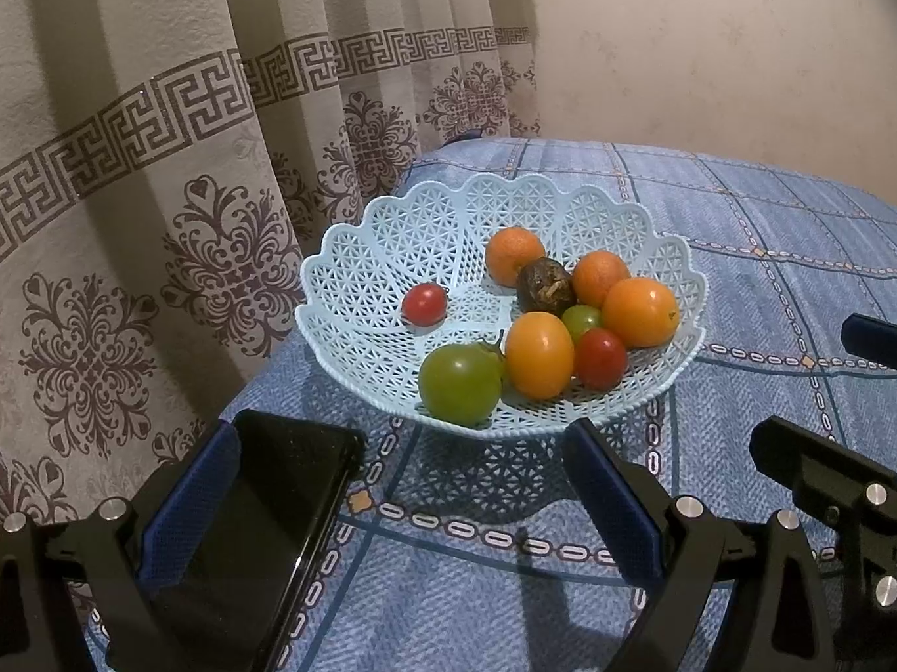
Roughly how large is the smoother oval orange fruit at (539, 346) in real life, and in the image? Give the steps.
Real size ≈ 4.2 cm
Edges: (539, 312), (539, 401)
Apparent size = 401 − 312 = 89 px
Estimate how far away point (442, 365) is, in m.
0.156
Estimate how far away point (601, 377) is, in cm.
16.3
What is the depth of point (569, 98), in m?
0.960
